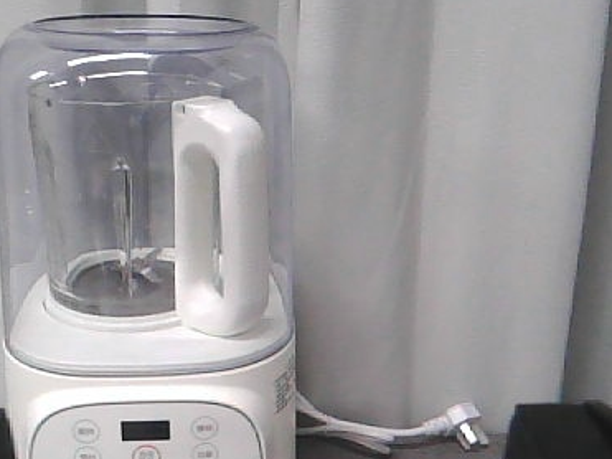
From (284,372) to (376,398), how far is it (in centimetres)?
20.8

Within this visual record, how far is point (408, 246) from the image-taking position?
2.314ft

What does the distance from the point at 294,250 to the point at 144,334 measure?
0.621ft

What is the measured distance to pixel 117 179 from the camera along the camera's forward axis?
1.714 ft

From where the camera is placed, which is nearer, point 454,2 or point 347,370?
point 454,2

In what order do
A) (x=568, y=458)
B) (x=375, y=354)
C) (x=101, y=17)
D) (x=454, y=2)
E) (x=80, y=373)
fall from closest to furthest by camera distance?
(x=568, y=458) < (x=80, y=373) < (x=101, y=17) < (x=454, y=2) < (x=375, y=354)

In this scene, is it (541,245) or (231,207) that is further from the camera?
(541,245)

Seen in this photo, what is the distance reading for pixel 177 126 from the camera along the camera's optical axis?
505 mm

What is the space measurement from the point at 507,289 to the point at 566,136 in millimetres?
138

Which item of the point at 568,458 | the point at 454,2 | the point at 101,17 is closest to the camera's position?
the point at 568,458

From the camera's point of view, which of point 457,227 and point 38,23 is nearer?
point 38,23

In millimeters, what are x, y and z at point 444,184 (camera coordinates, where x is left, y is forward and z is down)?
(-117, 697, -38)

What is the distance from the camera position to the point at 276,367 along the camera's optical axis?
1.740ft

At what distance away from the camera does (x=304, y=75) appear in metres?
0.640

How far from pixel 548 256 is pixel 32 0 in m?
0.458

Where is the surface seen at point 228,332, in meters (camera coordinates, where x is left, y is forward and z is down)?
(0.050, 0.527, 0.067)

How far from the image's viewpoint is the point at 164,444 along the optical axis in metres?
0.501

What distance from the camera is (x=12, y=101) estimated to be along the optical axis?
0.500 meters

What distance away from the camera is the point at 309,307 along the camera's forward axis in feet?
2.286

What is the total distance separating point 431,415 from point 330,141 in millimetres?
266

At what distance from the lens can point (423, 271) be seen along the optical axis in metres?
0.714

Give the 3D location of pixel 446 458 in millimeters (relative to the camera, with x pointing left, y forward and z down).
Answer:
(-120, 704, 195)

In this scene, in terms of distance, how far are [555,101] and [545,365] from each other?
9.04 inches
